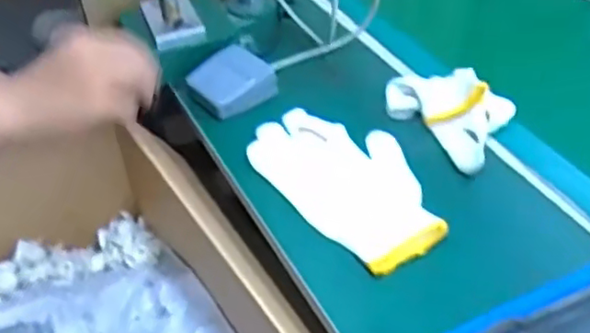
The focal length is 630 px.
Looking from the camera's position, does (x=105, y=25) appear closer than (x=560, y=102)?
Yes

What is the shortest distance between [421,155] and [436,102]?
0.07 m

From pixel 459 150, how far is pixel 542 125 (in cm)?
43.9

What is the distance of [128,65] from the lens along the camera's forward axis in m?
0.61

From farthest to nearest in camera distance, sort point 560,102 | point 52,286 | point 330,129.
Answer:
point 560,102 → point 52,286 → point 330,129

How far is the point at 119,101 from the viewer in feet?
2.05

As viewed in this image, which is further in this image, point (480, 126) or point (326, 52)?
point (326, 52)

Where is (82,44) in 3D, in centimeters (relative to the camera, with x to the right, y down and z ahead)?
(-19.8, -11.3, 58.3)

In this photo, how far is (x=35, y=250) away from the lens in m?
0.73

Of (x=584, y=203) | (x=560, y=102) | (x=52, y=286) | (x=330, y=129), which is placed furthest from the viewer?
(x=560, y=102)

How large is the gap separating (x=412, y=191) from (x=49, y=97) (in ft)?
1.17

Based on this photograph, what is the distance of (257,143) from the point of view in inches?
25.86

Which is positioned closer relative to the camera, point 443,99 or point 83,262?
point 443,99

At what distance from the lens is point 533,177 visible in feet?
2.03

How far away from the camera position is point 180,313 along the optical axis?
668mm

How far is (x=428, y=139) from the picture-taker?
64.7 cm

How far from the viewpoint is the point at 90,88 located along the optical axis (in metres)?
0.60

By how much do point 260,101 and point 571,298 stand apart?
15.15 inches

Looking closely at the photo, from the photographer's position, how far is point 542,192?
599mm

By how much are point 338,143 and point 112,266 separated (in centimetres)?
32.2

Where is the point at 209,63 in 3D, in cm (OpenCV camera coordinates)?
(-9.9, -11.9, 73.0)

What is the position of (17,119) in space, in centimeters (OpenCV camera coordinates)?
(-25.6, -4.4, 57.9)

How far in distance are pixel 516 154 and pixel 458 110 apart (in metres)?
0.07
